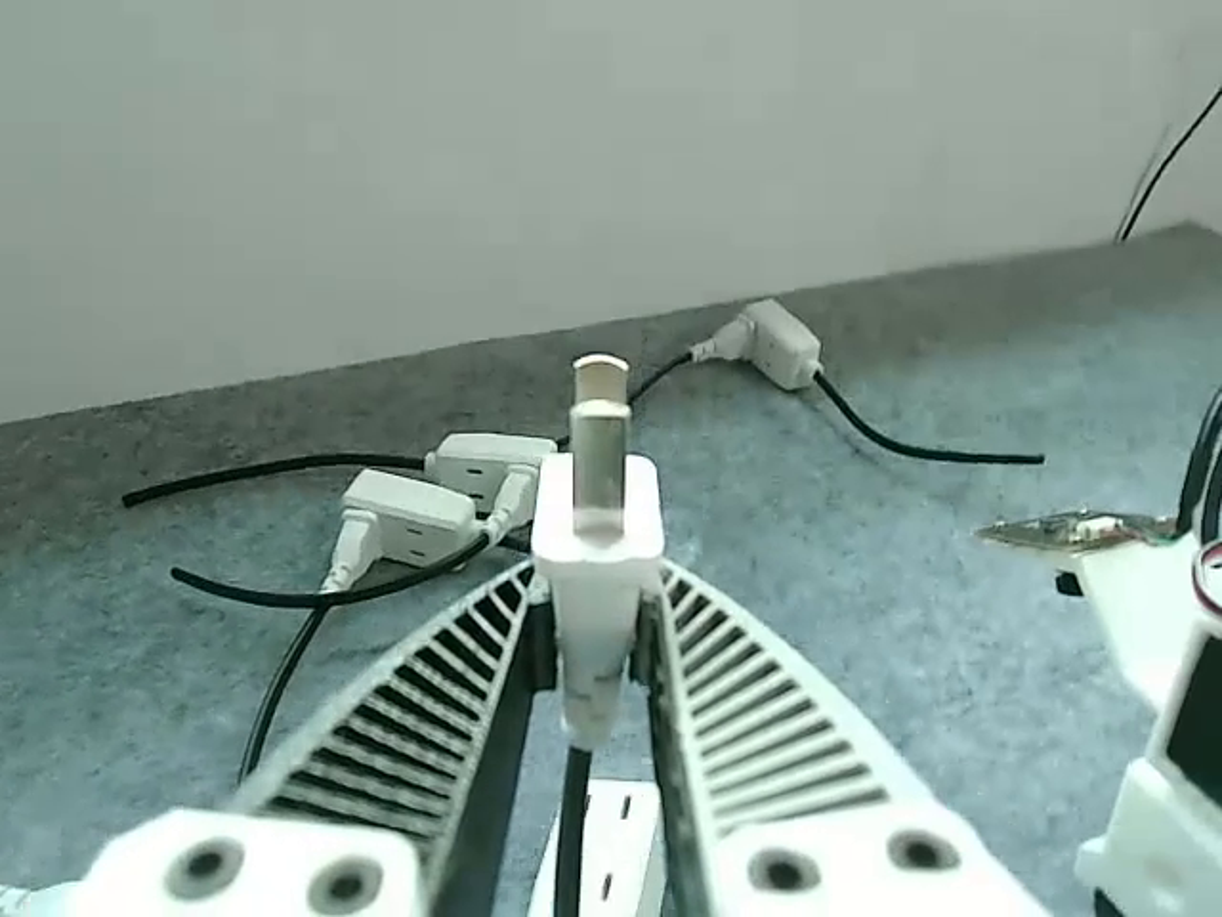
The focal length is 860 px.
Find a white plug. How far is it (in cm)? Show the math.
Location: (766, 335)
Endpoints: (722, 327), (819, 356)
Size in pixels = sqrt((819 - 722)**2 + (356 - 327)**2) = 101 px
Actual size ~ 5.6 cm
Depth = focal length * actual size / size in pixels = 860 * 5.6 / 101 = 47.7 cm
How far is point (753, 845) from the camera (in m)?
0.073
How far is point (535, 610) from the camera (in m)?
0.114
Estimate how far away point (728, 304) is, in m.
0.528
